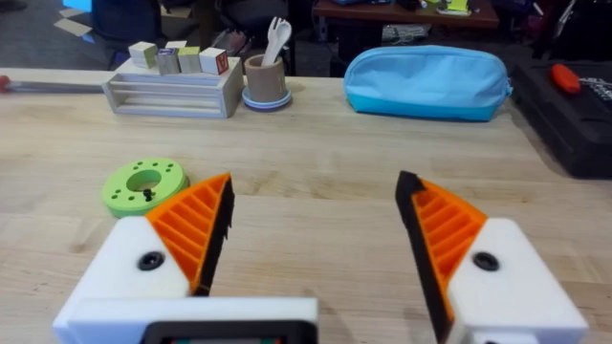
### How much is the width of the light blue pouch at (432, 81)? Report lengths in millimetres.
Around 100 millimetres, I'd say.

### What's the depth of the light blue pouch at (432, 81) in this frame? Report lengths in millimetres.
Roughly 504 millimetres from the viewpoint.

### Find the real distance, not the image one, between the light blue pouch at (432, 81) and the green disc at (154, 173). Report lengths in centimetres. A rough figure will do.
39 centimetres

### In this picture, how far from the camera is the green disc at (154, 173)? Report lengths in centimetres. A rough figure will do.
That's 41 centimetres.

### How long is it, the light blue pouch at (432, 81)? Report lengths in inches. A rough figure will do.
Best guess, 9 inches.

